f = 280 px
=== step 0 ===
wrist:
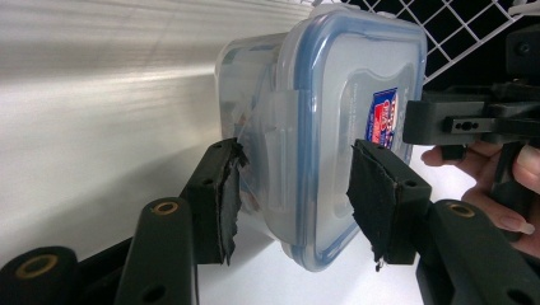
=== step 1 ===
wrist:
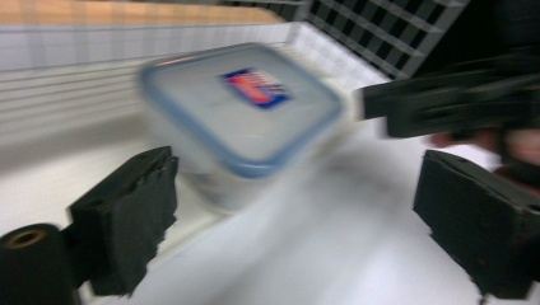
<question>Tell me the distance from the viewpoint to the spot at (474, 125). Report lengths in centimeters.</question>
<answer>Roughly 14.8 cm from the viewpoint.</answer>
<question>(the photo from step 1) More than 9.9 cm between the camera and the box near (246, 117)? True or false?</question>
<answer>True</answer>
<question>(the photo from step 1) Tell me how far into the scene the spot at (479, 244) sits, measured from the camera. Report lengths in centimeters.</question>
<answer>It's roughly 6.8 cm from the lens.</answer>
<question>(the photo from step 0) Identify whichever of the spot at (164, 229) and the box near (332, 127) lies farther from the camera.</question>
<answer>The box near (332, 127).</answer>
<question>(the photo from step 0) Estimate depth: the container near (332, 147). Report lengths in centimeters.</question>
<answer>9.3 cm, roughly.</answer>
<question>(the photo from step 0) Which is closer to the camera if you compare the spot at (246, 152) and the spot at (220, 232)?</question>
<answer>Should be the spot at (220, 232).</answer>
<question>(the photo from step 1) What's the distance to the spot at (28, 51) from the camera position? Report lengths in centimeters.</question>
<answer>19.6 cm or so.</answer>
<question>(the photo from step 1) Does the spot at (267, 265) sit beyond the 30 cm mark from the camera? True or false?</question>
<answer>False</answer>
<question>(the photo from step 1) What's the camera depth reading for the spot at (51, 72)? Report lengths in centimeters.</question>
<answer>About 19.0 cm.</answer>
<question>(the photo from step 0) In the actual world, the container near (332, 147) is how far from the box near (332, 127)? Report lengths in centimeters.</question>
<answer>Close to 0.7 cm.</answer>
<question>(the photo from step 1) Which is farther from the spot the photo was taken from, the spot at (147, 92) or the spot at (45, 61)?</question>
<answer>The spot at (45, 61) lies farther out.</answer>
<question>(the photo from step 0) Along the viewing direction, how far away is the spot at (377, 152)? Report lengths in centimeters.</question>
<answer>Looks like 9.0 cm.</answer>
